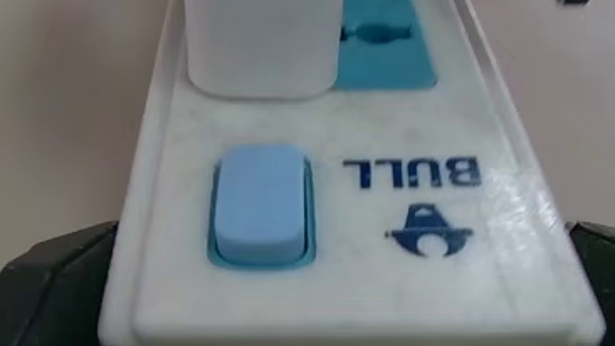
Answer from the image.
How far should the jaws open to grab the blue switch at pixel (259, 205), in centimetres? 1.3cm
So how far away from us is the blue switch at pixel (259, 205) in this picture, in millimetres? 85mm
